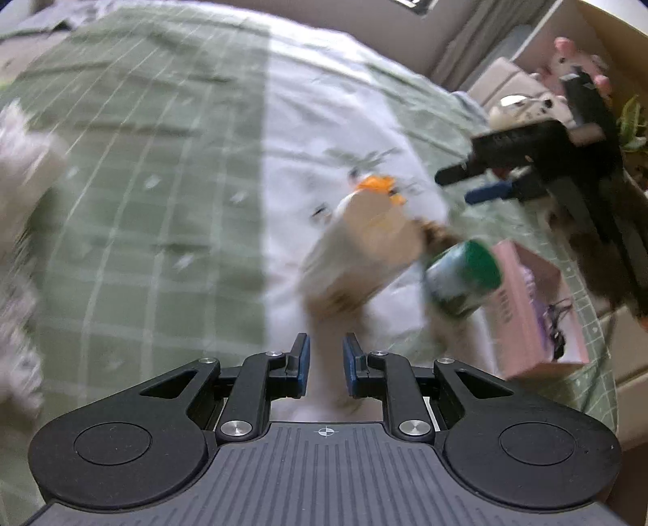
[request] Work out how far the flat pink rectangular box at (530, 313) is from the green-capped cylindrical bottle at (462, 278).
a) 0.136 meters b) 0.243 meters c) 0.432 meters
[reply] a
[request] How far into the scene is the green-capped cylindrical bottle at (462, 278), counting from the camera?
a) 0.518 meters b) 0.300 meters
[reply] b
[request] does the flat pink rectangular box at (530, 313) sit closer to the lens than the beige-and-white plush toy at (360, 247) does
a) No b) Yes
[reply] a
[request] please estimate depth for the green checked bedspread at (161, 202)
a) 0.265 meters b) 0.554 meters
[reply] a
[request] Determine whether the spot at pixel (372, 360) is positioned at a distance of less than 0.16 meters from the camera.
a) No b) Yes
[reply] b
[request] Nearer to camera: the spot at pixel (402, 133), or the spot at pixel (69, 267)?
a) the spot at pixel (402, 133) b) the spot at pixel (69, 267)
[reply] b
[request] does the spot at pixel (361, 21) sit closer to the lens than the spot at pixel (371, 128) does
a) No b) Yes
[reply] a
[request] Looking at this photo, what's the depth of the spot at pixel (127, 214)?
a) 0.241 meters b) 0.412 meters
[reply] a
